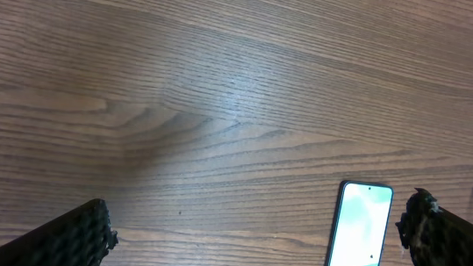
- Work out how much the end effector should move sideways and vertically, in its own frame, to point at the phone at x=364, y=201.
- You'd move 14.4 centimetres right and 18.0 centimetres down.
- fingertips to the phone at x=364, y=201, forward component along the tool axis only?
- About 20.0 centimetres.
